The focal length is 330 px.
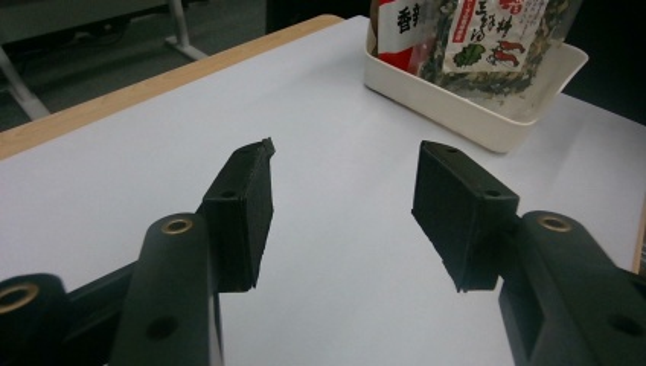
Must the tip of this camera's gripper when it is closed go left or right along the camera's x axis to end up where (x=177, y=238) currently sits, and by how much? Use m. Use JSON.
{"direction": "left", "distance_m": 0.036}

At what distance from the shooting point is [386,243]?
0.949ft

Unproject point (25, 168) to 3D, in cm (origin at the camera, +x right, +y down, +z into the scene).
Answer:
(-28.2, -1.4, 31.1)

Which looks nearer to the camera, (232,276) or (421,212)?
(232,276)

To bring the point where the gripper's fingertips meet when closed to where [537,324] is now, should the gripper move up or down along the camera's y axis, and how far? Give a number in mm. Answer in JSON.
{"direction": "down", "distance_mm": 32}

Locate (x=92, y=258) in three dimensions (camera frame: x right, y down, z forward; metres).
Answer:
(-0.179, 0.058, 0.255)

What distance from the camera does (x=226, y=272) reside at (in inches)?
3.34

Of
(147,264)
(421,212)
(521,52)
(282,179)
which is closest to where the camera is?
(147,264)

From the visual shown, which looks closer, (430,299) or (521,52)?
(430,299)

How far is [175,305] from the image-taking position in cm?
5.5

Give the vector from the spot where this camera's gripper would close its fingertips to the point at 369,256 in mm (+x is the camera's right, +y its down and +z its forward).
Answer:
(35, 66, 171)

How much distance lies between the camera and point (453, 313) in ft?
0.83

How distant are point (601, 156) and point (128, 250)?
0.52m

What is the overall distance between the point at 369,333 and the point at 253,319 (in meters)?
0.08

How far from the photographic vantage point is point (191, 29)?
2.00 m

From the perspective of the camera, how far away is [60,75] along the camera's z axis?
5.098 ft

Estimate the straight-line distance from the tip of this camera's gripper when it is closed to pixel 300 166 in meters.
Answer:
0.24

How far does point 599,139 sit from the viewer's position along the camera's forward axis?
42.8 cm

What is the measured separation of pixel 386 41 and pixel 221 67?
233 mm

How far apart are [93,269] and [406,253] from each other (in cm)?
24.8

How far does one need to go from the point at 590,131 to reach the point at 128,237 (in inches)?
21.80

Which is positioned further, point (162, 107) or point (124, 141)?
point (162, 107)

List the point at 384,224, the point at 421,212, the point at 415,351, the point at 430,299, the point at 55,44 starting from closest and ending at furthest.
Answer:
the point at 421,212 → the point at 415,351 → the point at 430,299 → the point at 384,224 → the point at 55,44

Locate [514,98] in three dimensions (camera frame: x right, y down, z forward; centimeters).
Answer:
(24.6, -10.9, 42.3)

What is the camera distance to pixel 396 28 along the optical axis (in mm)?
388

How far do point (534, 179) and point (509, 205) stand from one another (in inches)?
13.51

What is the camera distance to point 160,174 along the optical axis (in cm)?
32.0
